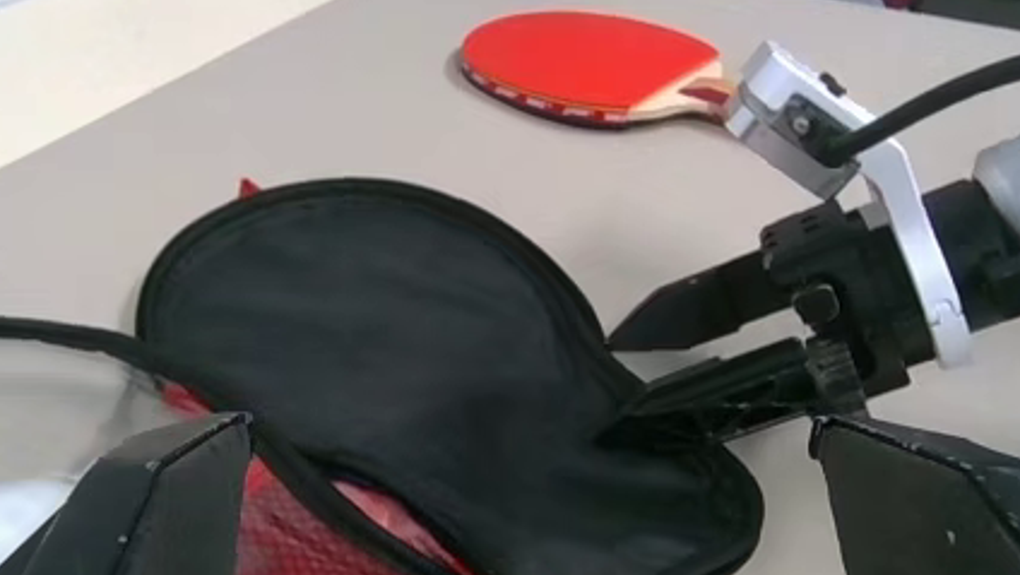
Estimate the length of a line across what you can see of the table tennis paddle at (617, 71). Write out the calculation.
Actual size: about 16.6 cm
Opposite edges: (460, 58), (723, 80)
Apparent size = sqrt((723 - 460)^2 + (80 - 58)^2) = 264 px
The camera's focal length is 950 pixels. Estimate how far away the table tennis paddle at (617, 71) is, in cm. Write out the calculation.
Distance = focal length * actual size / apparent size = 950 * 16.6 / 264 = 59.7 cm
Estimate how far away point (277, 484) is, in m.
0.296
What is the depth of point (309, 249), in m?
0.437
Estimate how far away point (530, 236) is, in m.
0.464
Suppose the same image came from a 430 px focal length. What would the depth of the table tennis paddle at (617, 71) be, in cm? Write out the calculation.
Distance = focal length * actual size / apparent size = 430 * 16.6 / 264 = 27.0 cm
